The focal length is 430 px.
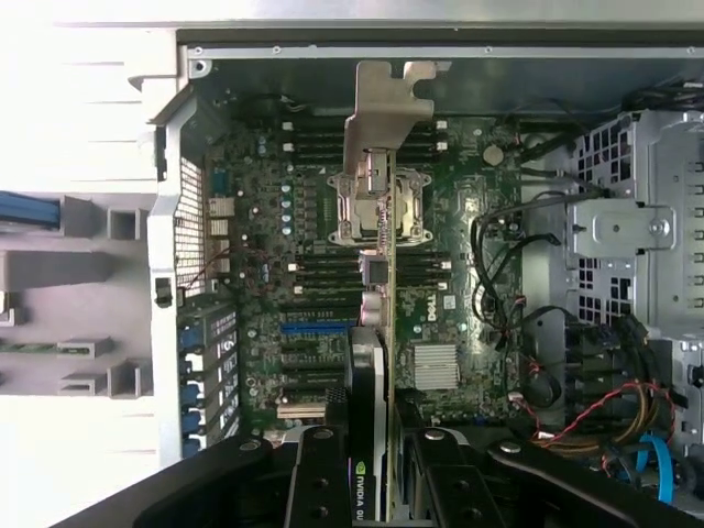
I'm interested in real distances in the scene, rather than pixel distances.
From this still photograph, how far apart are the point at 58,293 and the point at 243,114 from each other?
0.263m

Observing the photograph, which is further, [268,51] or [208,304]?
[208,304]

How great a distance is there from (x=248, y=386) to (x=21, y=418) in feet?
0.810

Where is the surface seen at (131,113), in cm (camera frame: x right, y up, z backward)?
(-22.6, 16.0, -44.2)

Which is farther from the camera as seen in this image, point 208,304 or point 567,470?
point 208,304

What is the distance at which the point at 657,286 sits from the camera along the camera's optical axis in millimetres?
361

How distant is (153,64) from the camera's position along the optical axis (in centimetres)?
27.2

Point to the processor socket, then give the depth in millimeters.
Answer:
[415, 210], 426 millimeters

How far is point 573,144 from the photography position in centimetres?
44.3

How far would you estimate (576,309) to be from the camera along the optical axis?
1.467 ft

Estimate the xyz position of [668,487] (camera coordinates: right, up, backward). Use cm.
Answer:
(21.6, -14.9, -29.1)

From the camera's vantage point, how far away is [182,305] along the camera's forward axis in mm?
291

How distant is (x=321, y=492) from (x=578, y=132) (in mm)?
462

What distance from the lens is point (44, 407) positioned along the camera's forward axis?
1.474 ft

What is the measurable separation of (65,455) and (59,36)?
436 millimetres

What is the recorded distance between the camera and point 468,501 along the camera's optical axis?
7.8 centimetres

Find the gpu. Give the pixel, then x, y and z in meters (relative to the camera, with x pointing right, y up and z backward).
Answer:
[372,374], at (0.007, -0.034, -0.139)

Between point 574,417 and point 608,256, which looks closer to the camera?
point 608,256

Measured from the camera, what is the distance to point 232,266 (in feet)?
1.392
